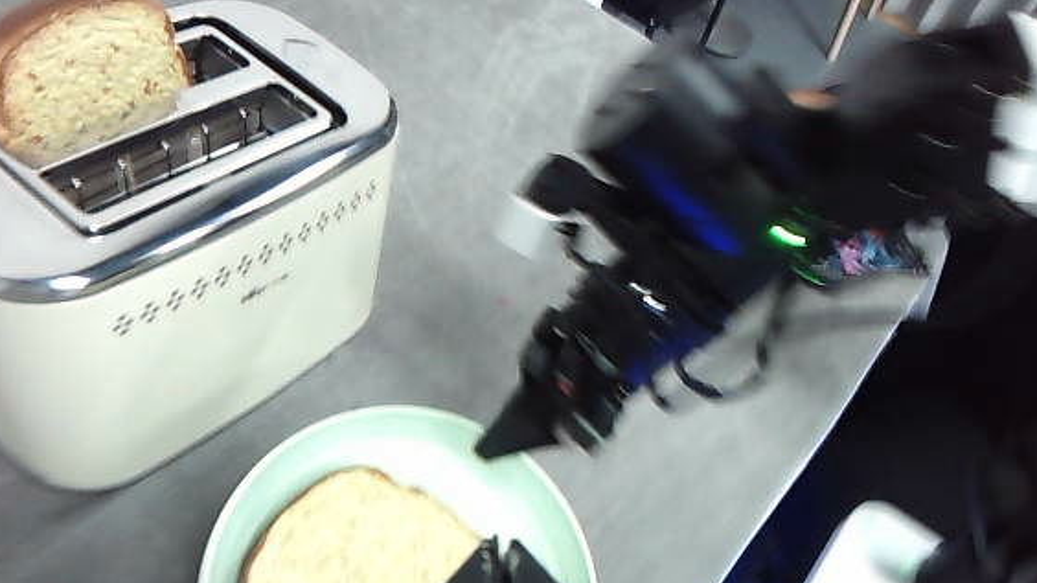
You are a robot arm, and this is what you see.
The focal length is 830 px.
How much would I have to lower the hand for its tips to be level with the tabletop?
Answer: 0.337 meters.
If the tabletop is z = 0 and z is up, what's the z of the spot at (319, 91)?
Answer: 0.183 meters.
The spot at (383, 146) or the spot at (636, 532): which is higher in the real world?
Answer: The spot at (383, 146).
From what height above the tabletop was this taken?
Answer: 0.455 meters.
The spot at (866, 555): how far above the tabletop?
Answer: 0.000 meters.
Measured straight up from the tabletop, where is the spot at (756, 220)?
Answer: 0.261 meters.
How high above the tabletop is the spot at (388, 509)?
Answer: 0.049 meters.
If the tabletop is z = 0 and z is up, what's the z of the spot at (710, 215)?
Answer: 0.258 meters.
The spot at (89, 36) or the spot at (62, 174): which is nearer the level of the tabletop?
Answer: The spot at (62, 174).
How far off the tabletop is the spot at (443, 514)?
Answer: 0.046 meters.
